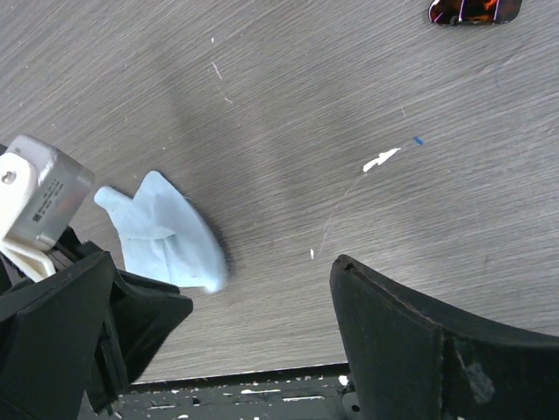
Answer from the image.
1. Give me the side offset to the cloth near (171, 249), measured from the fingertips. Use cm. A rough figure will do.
Left by 5cm
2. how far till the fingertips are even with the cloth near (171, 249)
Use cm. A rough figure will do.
13cm
